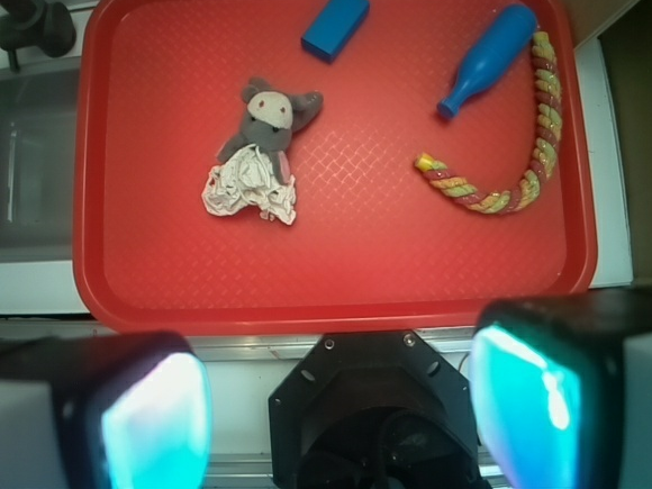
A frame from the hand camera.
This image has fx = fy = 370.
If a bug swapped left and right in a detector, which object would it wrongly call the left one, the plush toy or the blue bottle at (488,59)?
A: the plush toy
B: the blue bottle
B
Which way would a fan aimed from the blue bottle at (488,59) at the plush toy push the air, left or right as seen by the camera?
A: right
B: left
B
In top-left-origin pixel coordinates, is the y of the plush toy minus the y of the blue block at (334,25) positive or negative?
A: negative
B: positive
B
